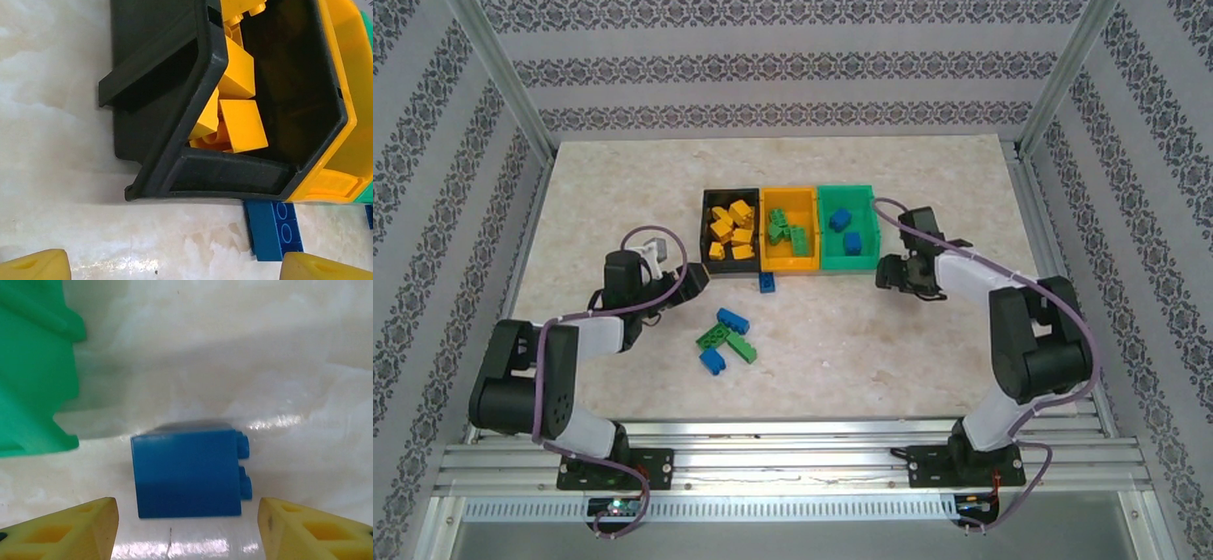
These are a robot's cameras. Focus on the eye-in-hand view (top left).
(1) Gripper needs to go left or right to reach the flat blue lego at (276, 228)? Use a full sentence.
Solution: In the photo, the flat blue lego at (276, 228) is found to the right of the gripper.
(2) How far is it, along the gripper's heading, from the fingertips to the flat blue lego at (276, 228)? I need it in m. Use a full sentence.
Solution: Depth-wise, along the approach, the flat blue lego at (276, 228) lies in front of the fingers by 0.091 metres.
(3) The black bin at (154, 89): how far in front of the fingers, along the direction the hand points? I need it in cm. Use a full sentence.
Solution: To be level with the black bin at (154, 89), the gripper must still advance 6.4 centimetres.
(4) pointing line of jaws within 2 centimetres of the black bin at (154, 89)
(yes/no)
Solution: no
